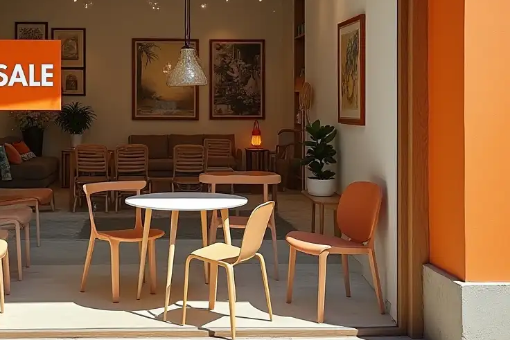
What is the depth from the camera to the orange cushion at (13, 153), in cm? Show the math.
Edge pixels: (8, 143), (17, 164)
True span across the view: about 34.3 cm
Apparent span = sqrt((17 - 8)^2 + (164 - 143)^2) = 23 px
Focal length: about 760 px
Depth = focal length * true span / apparent span = 760 * 34.3 / 23 = 1133.4 cm
